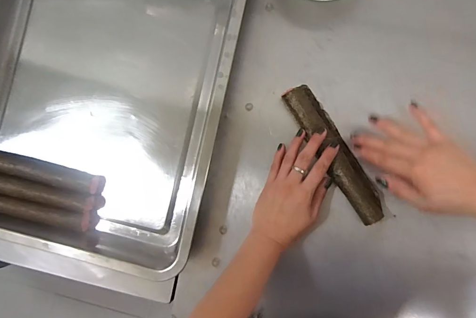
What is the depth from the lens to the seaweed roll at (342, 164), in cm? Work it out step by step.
Edge pixels: (290, 89), (379, 222)
Physical size across the line of sight ~ 21.6 cm
Size in the image = sqrt((379 - 290)**2 + (222 - 89)**2) = 160 px
Focal length ~ 320 px
Distance = focal length * physical size / size in the image = 320 * 21.6 / 160 = 43.2 cm
